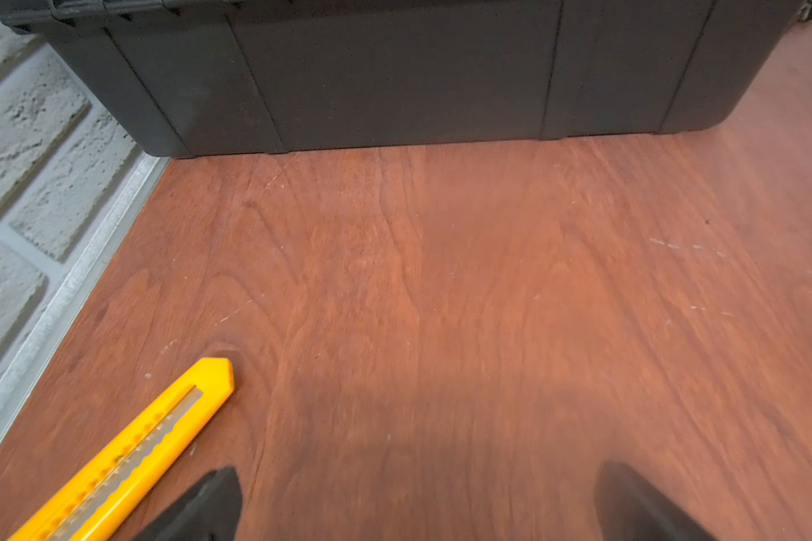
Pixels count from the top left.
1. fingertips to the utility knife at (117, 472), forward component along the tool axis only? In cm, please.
4.2 cm.
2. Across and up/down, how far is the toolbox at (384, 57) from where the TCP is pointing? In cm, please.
2.0 cm left, 8.6 cm up.
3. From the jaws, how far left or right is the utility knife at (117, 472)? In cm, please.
12.4 cm left.
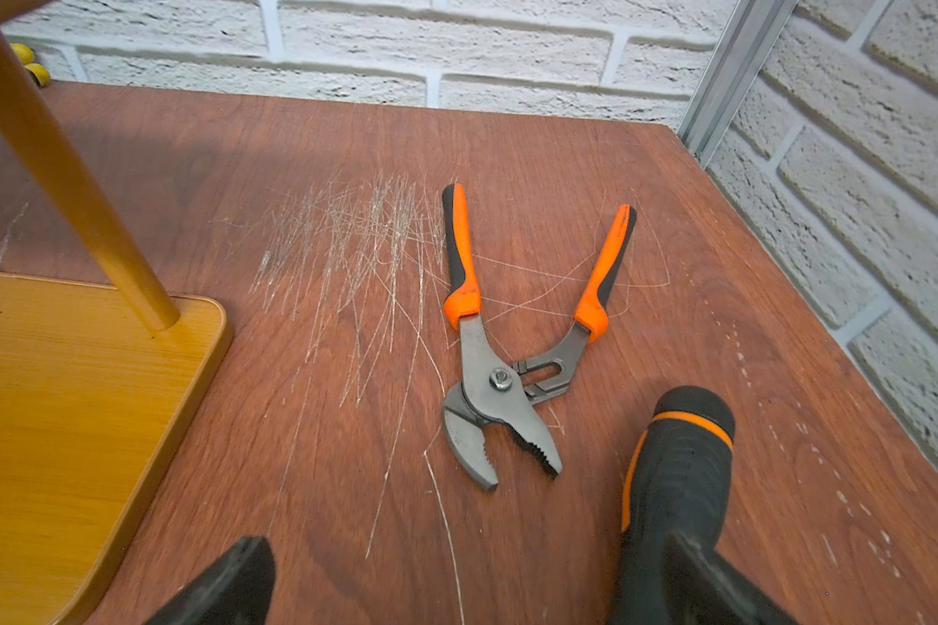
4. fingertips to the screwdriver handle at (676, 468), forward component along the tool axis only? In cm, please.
5.4 cm.
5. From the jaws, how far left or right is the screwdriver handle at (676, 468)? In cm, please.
7.8 cm right.
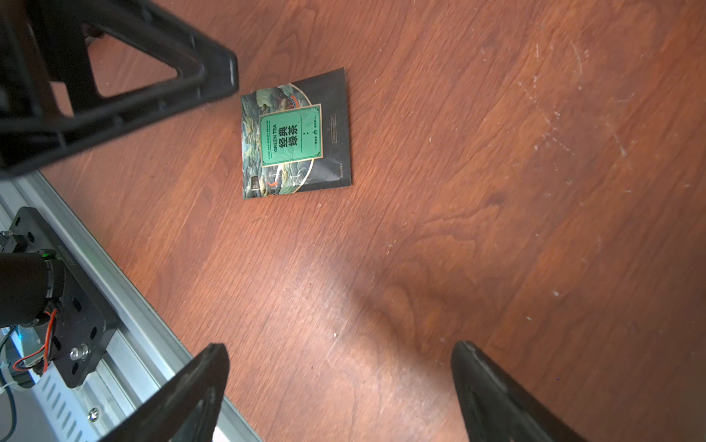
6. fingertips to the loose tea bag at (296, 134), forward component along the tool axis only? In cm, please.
12.9 cm.
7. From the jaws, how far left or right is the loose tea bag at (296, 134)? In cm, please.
3.5 cm left.
